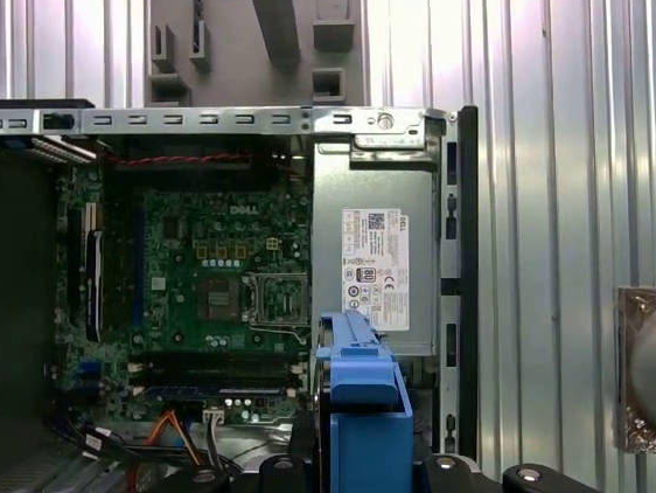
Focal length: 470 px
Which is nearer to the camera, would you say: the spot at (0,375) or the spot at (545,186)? spot at (0,375)
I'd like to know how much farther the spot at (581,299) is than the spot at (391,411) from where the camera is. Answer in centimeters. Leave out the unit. 32.9
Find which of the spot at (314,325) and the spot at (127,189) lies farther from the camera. spot at (127,189)
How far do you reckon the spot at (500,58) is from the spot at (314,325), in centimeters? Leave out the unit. 34.3
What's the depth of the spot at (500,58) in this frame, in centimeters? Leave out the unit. 46.3
